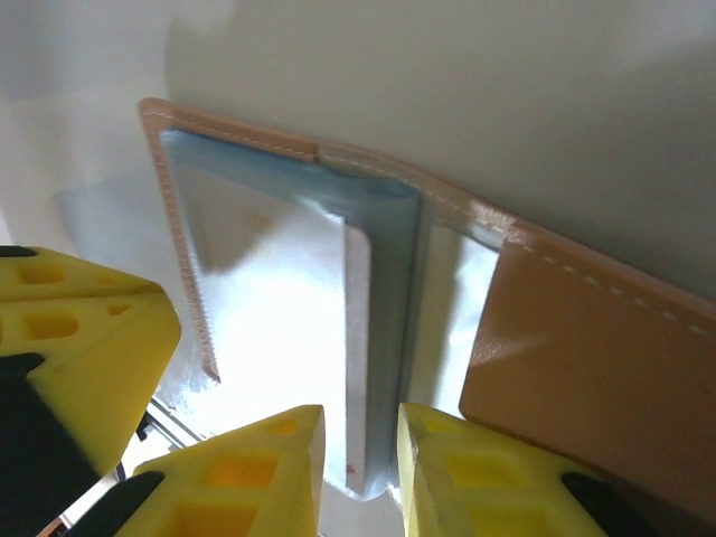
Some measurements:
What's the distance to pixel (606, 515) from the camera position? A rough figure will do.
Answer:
5 cm
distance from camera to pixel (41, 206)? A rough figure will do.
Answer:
22 cm
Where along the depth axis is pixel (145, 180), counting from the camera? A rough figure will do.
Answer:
14 cm
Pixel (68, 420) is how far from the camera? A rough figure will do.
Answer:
9 cm
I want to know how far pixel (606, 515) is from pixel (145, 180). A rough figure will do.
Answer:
14 cm
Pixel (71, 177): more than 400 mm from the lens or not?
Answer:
no
